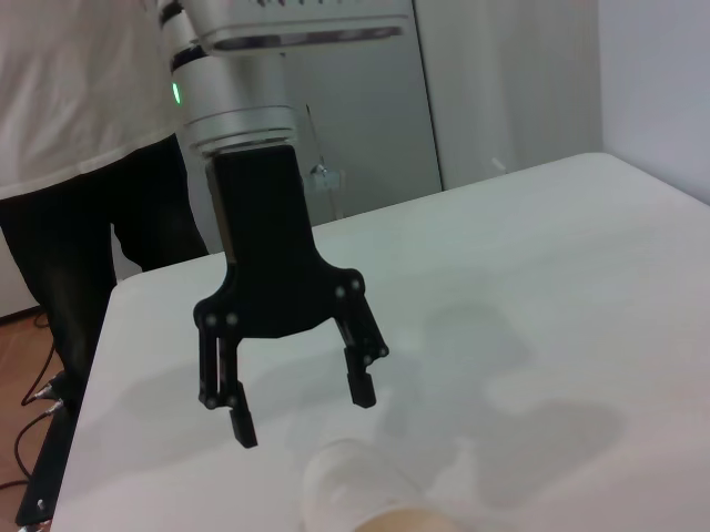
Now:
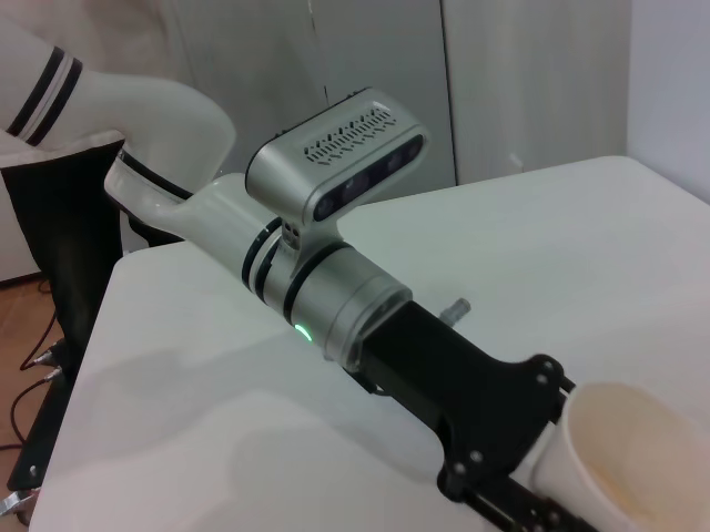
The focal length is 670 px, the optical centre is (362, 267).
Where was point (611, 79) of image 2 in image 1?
[584, 79]
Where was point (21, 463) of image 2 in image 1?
[28, 498]
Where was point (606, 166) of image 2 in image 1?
[585, 164]
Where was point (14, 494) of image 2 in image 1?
[24, 529]
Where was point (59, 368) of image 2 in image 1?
[60, 401]
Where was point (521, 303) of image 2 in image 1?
[511, 301]
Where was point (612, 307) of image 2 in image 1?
[599, 299]
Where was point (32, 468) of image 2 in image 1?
[40, 502]
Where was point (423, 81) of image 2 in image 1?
[402, 93]
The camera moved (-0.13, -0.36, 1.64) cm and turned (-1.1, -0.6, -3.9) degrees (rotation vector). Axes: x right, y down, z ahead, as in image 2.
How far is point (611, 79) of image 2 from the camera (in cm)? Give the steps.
In image 1: (584, 79)
Lens distortion: small
With the camera's turn undone = (584, 79) rotated by (1.1, 0.6, 3.9) degrees = (606, 80)
Shift in x = 606 - 611 = -5 px, too small to triangulate
Estimated depth ≈ 82.1 cm
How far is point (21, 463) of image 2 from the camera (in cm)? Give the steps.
In image 1: (28, 498)
Lens distortion: small
With the camera's turn undone = (28, 498) rotated by (1.1, 0.6, 3.9) degrees = (24, 460)
Shift in x = 24 - 21 = 3 px, too small to triangulate
Estimated depth ≈ 156.3 cm
